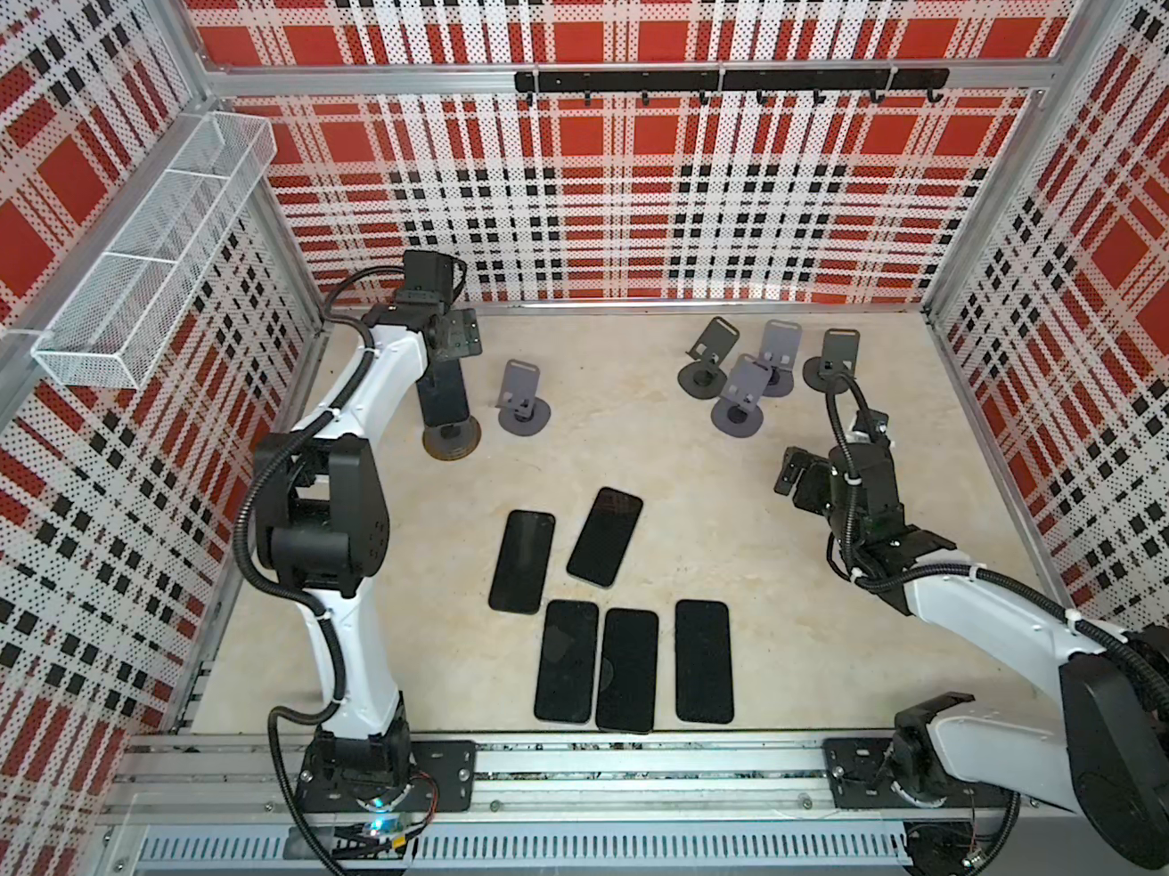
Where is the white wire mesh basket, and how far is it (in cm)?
(130, 304), 71.7 cm
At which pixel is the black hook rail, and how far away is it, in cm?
(758, 83), 89.9 cm
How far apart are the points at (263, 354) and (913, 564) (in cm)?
100.9
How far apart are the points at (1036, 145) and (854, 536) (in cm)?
69.8
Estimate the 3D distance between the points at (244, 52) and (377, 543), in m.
0.73
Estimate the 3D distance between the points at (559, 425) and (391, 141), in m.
0.52
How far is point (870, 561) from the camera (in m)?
0.66
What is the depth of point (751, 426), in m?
1.06
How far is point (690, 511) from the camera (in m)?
0.97
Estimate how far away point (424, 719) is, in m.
0.80
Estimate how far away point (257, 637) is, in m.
0.85
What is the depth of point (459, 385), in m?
0.99
